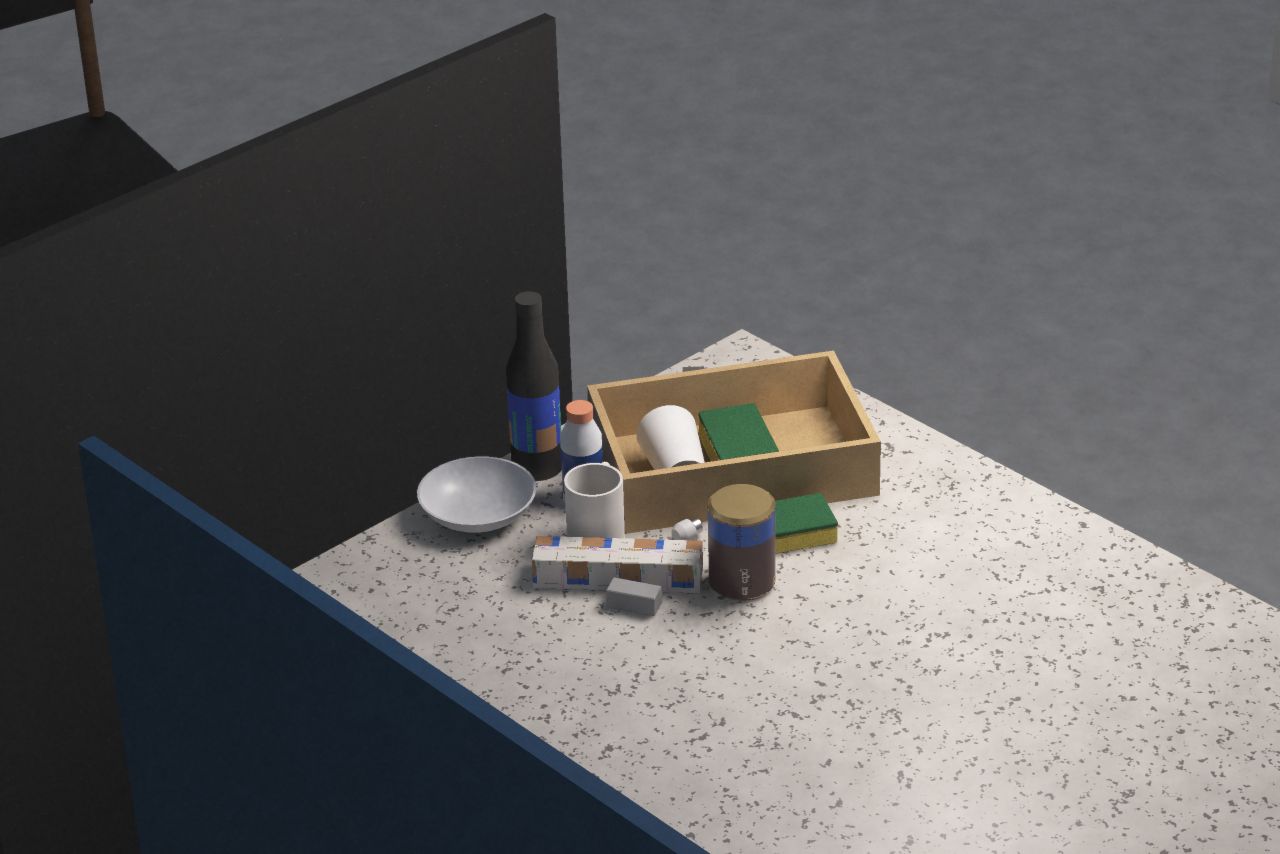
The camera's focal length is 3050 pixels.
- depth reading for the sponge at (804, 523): 3.4 metres
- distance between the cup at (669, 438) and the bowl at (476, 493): 0.2 metres
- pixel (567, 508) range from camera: 3.4 metres
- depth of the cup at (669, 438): 3.5 metres
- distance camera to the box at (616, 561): 3.3 metres
